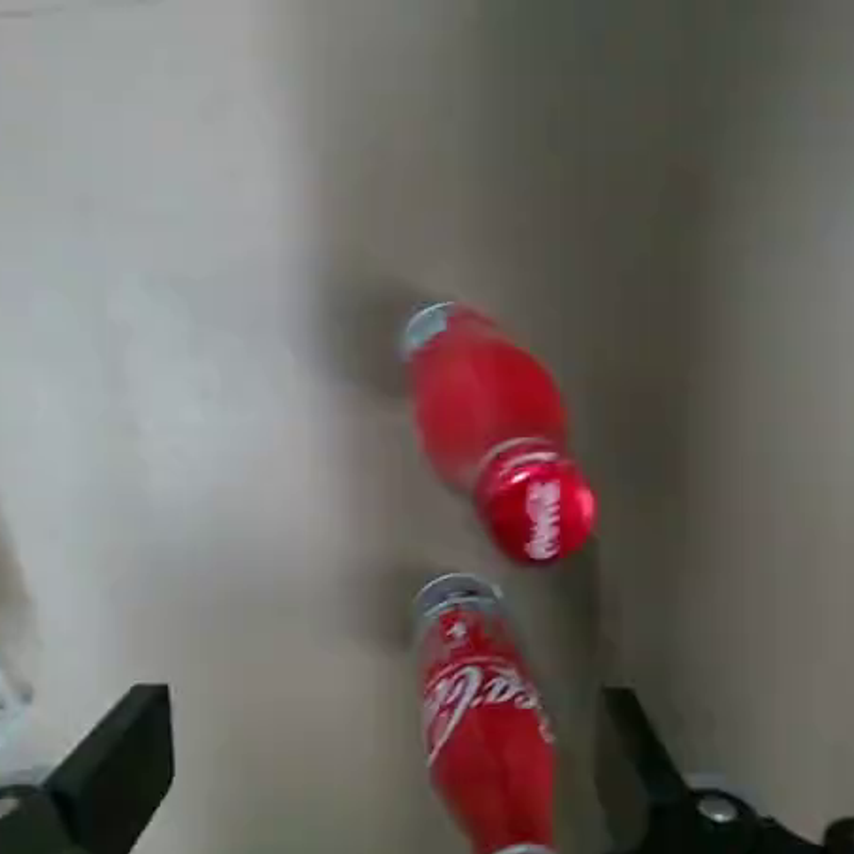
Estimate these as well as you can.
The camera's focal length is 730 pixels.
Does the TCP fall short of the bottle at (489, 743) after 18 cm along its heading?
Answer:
no
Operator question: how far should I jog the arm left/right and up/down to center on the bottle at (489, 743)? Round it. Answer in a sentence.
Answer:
The lateral and vertical move bringing the gripper in line with the bottle at (489, 743) is 3 cm to the right and 7 cm down.
